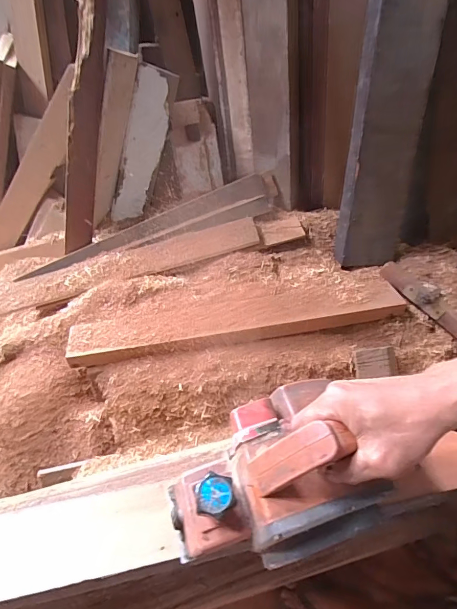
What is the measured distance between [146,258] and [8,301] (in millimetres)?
385

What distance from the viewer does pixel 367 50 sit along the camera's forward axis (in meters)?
0.853

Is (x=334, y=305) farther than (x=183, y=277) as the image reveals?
No

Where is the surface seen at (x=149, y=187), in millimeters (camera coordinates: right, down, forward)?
(-231, -339, 1106)

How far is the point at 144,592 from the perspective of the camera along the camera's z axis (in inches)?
19.57

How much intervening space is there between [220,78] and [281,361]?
2.688 ft

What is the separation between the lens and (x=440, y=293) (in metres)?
0.956

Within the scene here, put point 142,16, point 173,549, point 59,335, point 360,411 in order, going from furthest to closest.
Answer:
point 142,16, point 59,335, point 173,549, point 360,411

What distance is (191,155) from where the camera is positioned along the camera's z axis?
3.650 ft

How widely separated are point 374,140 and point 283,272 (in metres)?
0.392

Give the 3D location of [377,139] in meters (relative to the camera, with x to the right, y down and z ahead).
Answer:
(0.370, -0.410, 0.945)

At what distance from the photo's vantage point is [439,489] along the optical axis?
0.441 meters

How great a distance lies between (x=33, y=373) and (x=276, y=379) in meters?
0.578

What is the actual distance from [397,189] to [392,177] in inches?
1.43

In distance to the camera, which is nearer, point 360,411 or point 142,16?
point 360,411

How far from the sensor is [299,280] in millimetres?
998

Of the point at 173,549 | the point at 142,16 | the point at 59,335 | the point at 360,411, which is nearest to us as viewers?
the point at 360,411

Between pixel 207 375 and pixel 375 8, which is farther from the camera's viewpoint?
pixel 375 8

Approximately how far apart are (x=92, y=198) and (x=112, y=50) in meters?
0.379

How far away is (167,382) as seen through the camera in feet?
2.645

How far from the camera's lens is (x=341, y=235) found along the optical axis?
108.5cm

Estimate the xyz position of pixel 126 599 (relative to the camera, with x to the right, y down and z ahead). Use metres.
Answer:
(-0.132, 0.380, 0.491)

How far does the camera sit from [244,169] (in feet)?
3.905
